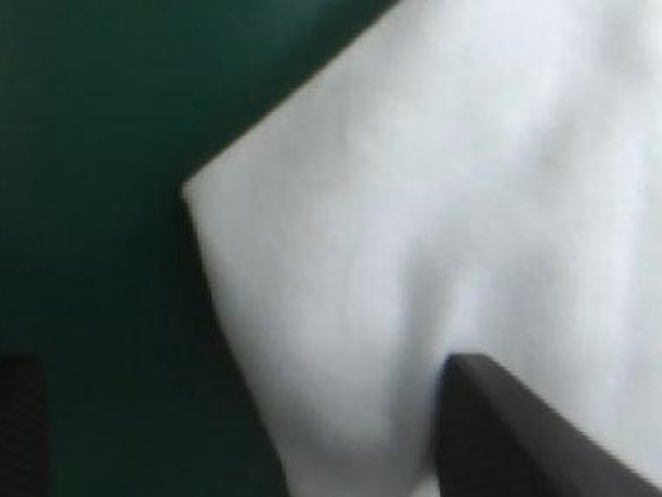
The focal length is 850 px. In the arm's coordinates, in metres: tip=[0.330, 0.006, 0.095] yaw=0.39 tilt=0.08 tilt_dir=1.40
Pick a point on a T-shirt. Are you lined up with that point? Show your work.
T-shirt: pixel (533, 177)
Going straight down, the gripper lands at: (249, 377)
Gap right in the picture ≈ 0.045 m
Gap up in the picture ≈ 0.028 m
Picture right, in the arm's axes = (cos(yaw), sin(yaw)) = (cos(0.39), sin(0.39)) = (0.925, 0.380)
Picture up, in the arm's axes = (-sin(yaw), cos(yaw)) = (-0.380, 0.925)
Move = gap right × picture right + gap up × picture up = 0.045 × (0.925, 0.380) + 0.028 × (-0.380, 0.925) = (0.031, 0.043) m
New position = tip + move = (0.330, 0.006) + (0.031, 0.043) = (0.361, 0.049) m
Length of the move = √(0.031² + 0.043²) = 0.053 m
Lined up (within 0.02 m)? 0.053 ≥ 0.02, so no
